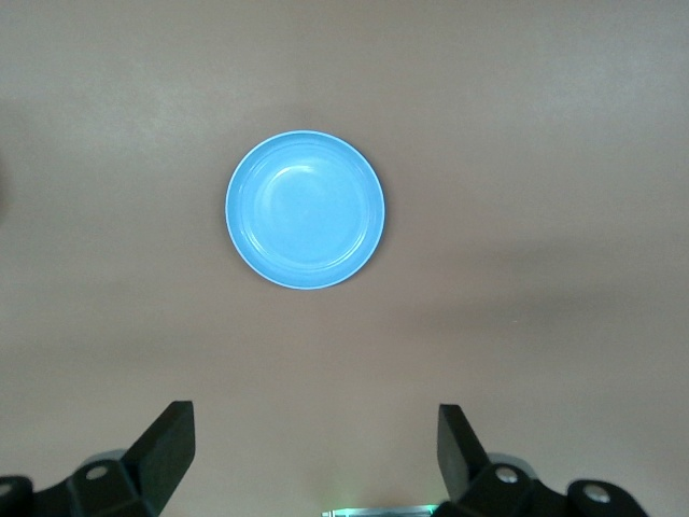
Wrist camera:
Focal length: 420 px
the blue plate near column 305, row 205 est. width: 20 cm
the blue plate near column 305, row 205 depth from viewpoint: 54 cm
